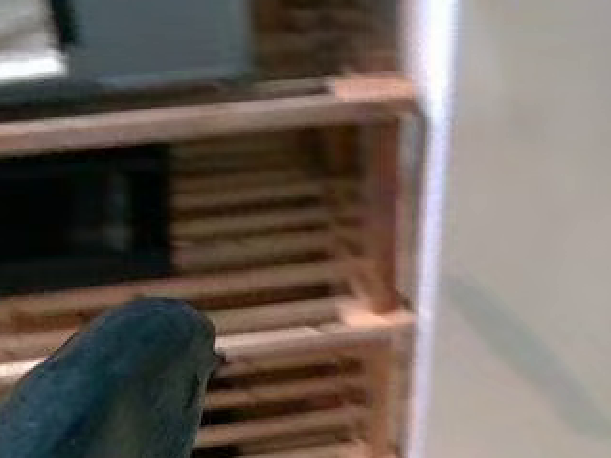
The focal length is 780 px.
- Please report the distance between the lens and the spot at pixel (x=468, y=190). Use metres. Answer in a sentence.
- Looking through the camera, the spot at pixel (x=468, y=190) is about 0.474 m away.
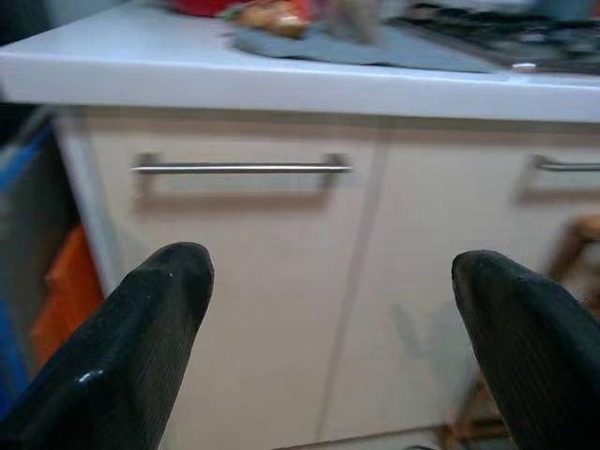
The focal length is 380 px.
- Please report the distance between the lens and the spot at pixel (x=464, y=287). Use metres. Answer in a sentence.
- Looking through the camera, the spot at pixel (x=464, y=287) is about 0.098 m away.
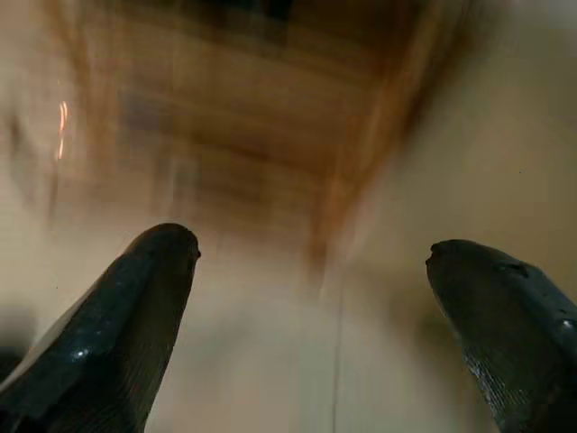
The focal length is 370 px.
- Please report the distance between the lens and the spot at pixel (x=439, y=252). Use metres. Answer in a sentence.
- Looking through the camera, the spot at pixel (x=439, y=252) is about 0.096 m away.
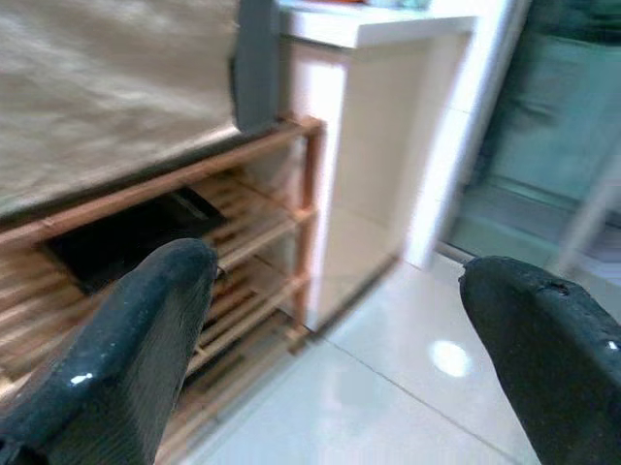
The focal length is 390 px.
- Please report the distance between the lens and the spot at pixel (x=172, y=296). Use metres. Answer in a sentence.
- Looking through the camera, the spot at pixel (x=172, y=296) is about 0.073 m away.
